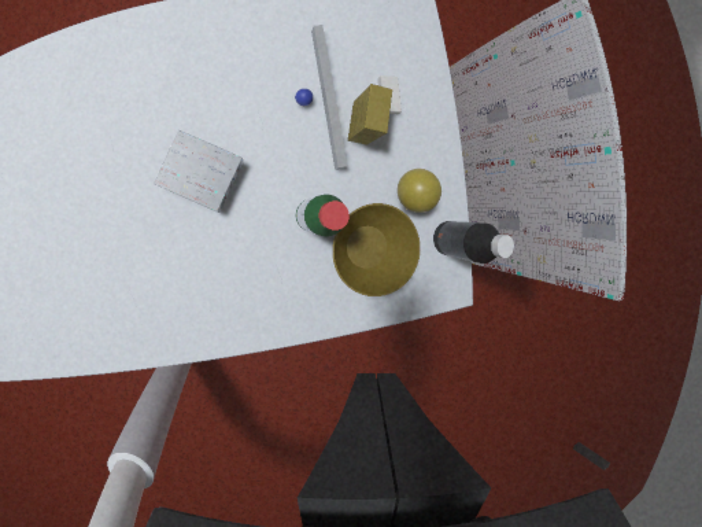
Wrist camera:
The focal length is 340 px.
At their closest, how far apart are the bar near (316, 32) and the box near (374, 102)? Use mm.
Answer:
12
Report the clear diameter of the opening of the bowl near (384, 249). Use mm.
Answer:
124
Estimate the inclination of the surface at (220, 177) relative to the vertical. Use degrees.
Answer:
90
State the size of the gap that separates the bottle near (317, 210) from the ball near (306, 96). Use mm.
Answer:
135
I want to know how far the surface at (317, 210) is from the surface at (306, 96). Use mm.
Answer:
189
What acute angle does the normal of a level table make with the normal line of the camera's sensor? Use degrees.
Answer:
18
